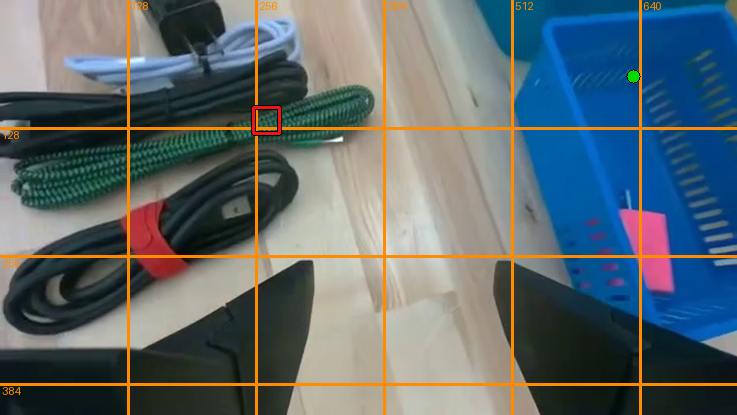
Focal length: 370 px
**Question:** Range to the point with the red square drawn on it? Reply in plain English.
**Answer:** It's 18.9 centimeters away.

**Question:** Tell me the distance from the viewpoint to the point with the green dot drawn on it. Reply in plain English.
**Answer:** 23.4 centimeters or so.

